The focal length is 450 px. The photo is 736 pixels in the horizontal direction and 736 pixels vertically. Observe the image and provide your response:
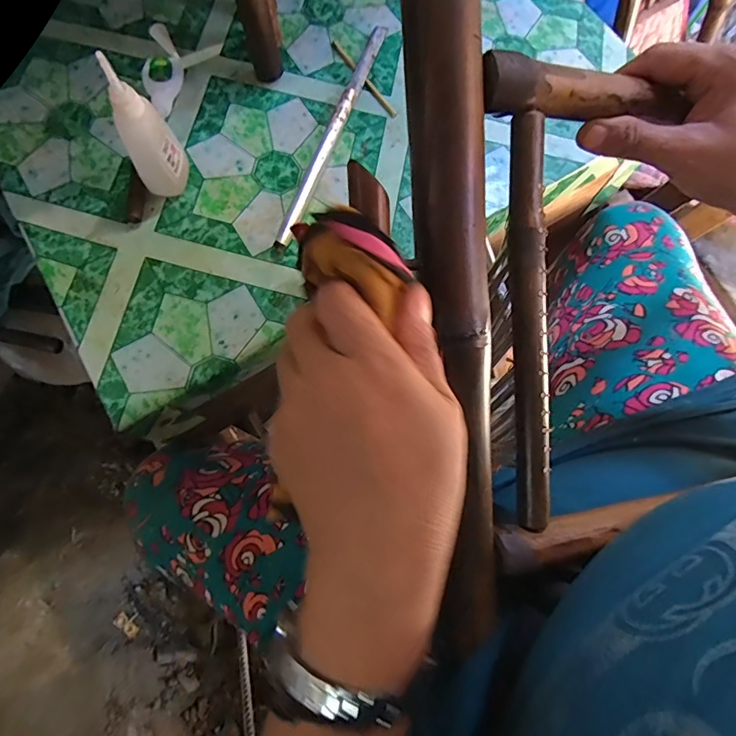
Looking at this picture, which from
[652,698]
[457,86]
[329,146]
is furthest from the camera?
[329,146]

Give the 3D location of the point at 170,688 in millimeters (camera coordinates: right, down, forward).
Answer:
(-310, 501, 704)

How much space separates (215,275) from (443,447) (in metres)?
0.243

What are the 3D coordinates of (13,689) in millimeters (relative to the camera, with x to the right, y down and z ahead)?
(-514, 466, 654)

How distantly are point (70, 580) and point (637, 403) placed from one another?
84.7 centimetres

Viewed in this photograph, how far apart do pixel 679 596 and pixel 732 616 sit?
2.1cm

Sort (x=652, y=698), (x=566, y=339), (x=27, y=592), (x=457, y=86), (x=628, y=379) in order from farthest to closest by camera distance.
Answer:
(x=27, y=592), (x=566, y=339), (x=628, y=379), (x=457, y=86), (x=652, y=698)

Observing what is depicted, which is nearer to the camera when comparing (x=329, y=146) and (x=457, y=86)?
(x=457, y=86)

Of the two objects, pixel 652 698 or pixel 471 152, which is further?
pixel 471 152

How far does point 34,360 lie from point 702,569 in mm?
563

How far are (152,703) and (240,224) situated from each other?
740mm

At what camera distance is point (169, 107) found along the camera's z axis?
0.380 metres

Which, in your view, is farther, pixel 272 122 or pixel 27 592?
pixel 27 592

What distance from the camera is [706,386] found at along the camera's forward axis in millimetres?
393

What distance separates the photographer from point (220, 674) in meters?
0.756

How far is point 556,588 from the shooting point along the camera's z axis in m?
0.279

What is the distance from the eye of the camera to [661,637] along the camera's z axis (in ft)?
0.587

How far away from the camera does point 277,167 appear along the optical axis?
1.228 feet

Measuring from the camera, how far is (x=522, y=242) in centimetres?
24.7

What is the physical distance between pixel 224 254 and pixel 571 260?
39.2 cm

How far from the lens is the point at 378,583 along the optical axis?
17.4 cm

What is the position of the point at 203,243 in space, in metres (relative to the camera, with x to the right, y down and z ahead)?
(-0.129, -0.097, 0.353)

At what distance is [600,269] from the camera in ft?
1.581
